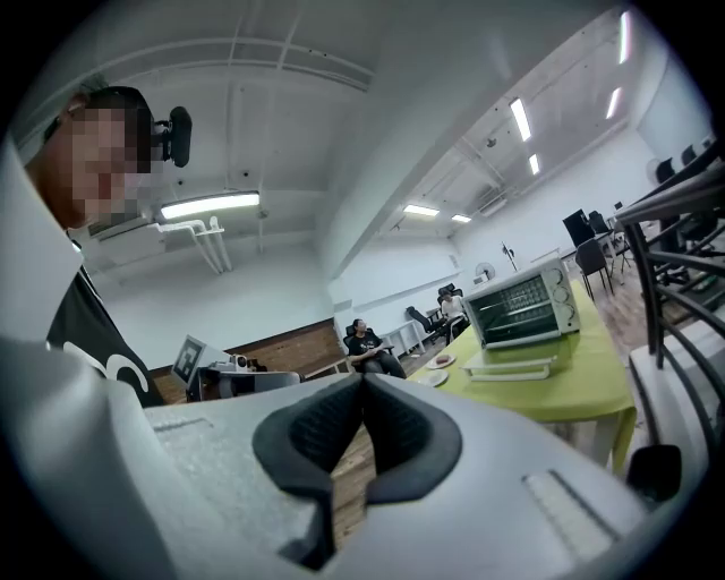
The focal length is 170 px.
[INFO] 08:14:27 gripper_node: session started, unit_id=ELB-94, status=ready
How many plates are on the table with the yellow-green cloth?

Two plates

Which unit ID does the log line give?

ELB-94

How far does the oven located at <518, 301> lie from the point of view of this shot? Round it.

0.6 m.

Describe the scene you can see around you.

You are in a large white room with bright ceiling lights and a wooden-looking floor. A toaster oven stands on a table with a yellow-green cloth, near a white rack and some plates. A person stands close by on the left, and other people are sitting in the background.

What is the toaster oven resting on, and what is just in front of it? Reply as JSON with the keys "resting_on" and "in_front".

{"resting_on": "table with a yellow-green cloth", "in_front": "white rack or tray with a handle"}

